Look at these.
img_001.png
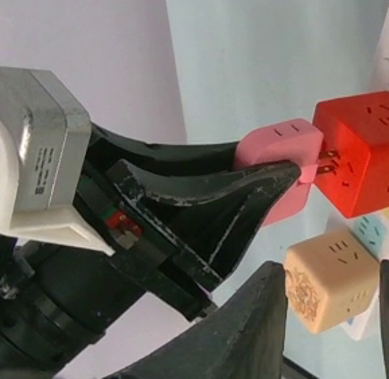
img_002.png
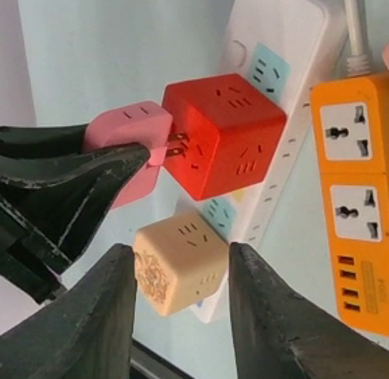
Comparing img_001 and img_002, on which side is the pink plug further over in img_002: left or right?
left
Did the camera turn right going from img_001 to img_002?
yes
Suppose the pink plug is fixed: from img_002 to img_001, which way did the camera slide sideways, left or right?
left
